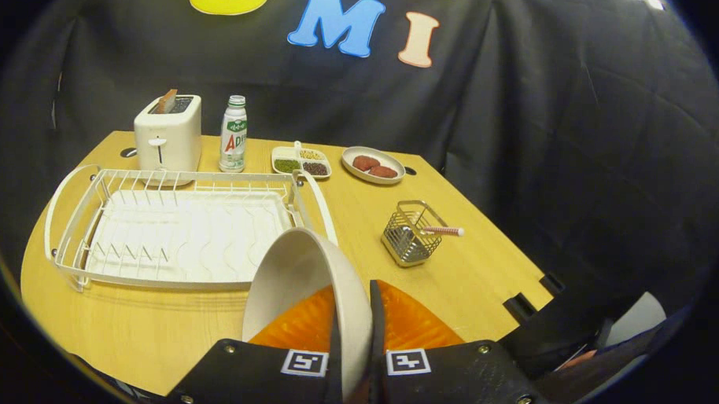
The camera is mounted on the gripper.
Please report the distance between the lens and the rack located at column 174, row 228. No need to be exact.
36cm
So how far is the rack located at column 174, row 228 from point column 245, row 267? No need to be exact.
16cm
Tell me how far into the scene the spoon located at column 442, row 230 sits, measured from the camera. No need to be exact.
42cm
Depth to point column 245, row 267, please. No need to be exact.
36cm
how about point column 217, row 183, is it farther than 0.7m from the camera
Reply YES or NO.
NO
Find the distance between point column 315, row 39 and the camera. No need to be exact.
74cm
